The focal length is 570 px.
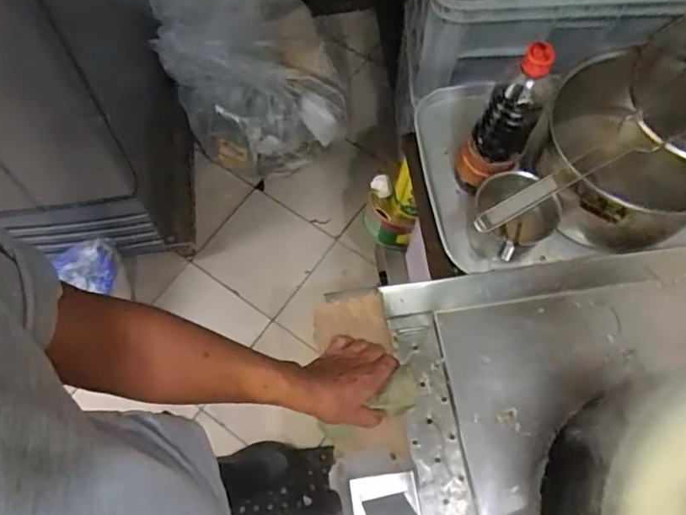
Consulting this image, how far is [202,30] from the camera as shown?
4.598ft

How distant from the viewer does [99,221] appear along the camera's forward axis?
127.6cm

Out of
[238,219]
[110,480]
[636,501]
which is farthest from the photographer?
[238,219]

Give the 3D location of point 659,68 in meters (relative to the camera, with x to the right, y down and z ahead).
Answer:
(0.441, -0.263, 0.845)

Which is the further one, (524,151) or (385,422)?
(524,151)

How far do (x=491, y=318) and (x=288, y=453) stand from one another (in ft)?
2.546

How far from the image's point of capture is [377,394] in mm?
678

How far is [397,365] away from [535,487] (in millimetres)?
245

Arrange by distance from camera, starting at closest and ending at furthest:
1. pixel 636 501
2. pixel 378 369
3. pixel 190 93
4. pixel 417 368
pixel 636 501 < pixel 378 369 < pixel 417 368 < pixel 190 93

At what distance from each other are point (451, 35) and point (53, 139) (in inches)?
29.91

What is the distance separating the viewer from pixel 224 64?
1433 millimetres

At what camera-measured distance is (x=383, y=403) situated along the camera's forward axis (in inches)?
26.96

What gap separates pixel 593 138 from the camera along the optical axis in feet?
3.040

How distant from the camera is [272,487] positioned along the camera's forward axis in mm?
1350

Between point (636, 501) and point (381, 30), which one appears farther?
point (381, 30)

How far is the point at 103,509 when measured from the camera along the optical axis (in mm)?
294

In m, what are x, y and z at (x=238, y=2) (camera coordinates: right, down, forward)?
(-0.261, -0.634, 1.443)

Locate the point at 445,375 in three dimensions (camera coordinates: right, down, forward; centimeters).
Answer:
(14.1, 16.4, 79.3)

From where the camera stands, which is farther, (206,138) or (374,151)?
(374,151)

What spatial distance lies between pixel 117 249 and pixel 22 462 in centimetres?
120.1

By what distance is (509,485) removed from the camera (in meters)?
0.736

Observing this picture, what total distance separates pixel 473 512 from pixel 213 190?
118.8 centimetres

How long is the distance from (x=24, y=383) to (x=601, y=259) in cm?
77.0
